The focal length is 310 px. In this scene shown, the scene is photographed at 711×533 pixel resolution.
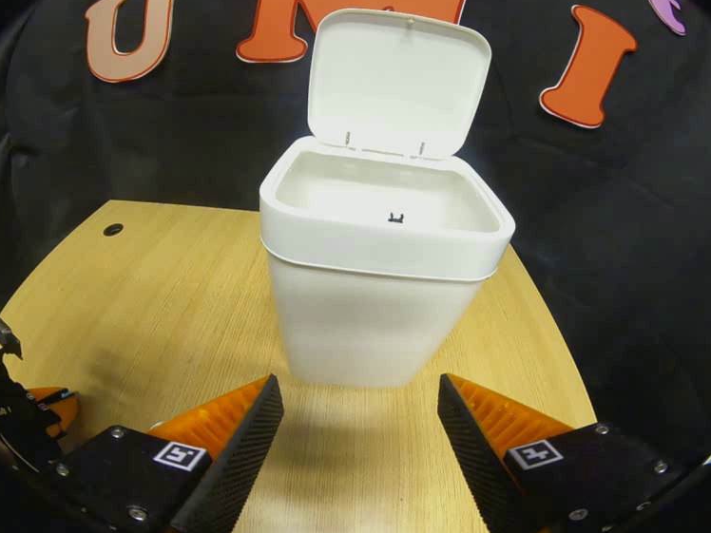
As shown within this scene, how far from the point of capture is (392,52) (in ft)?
0.788

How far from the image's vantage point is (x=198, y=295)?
44.4cm

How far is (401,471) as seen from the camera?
267 millimetres

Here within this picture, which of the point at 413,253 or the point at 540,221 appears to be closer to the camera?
the point at 413,253

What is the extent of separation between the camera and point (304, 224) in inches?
7.41

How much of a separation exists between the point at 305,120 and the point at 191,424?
1.662 feet

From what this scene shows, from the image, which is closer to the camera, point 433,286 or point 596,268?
point 433,286

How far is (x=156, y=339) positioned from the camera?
36.0 cm

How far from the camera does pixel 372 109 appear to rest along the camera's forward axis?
29.4 cm

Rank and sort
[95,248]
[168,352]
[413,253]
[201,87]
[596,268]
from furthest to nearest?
1. [596,268]
2. [95,248]
3. [201,87]
4. [168,352]
5. [413,253]

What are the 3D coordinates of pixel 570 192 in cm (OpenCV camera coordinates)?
(46.6, -17.6, 52.4)

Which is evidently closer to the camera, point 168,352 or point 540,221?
point 168,352

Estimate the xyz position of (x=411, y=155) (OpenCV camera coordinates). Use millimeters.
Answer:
(65, -147, 333)

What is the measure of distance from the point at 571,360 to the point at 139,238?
87.1cm

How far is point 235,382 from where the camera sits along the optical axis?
0.338 metres

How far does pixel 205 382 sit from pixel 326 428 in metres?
0.162

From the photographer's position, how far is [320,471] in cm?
26.0

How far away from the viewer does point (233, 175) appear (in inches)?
22.49

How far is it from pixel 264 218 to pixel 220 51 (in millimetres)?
411

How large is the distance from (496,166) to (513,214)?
5.98 inches

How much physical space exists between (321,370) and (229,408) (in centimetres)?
23.3

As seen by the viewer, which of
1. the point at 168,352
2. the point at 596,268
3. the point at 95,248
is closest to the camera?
the point at 168,352

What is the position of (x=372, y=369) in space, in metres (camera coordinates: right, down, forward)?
(0.018, 0.131, 0.325)
